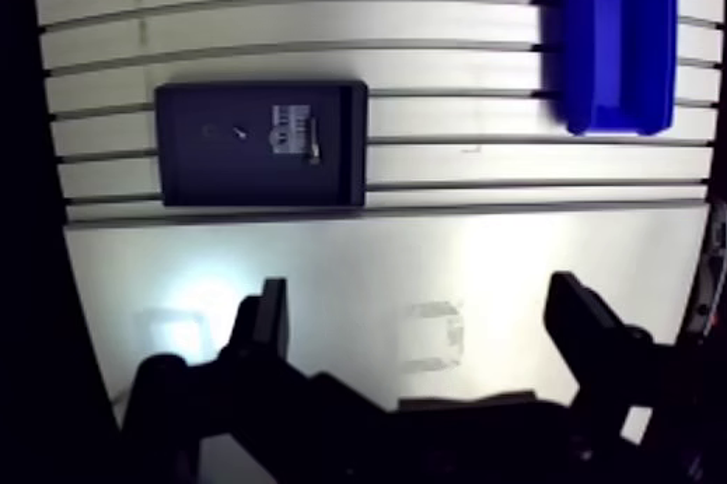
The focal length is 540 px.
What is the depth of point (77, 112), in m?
0.541
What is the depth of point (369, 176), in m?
0.563
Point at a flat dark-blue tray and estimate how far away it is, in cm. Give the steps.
Pixel: (205, 175)
Endpoints: (157, 144), (366, 144)
Apparent size = 366 - 157 = 209 px
Real size ≈ 21.0 cm
Depth = focal length × real size / apparent size = 540 × 21.0 / 209 = 54.3 cm
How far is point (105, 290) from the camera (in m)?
0.598
